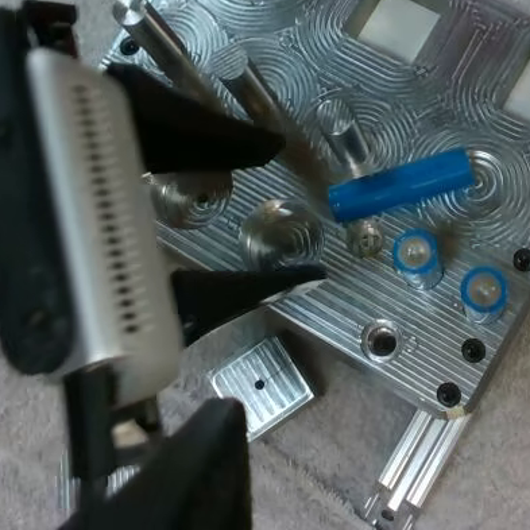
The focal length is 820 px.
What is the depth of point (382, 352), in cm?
36.4
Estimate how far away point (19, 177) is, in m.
0.191
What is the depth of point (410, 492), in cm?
38.2
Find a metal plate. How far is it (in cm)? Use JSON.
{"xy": [433, 104], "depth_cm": 38.6}
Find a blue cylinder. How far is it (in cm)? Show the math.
Position in the image: (360, 198)
Endpoints: (330, 207), (470, 165)
Apparent span = √((470 - 330)² + (207 - 165)²) = 146 px
Actual span ≈ 6.4 cm
Distance = focal length × actual span / apparent span = 820 × 6.4 / 146 = 35.9 cm
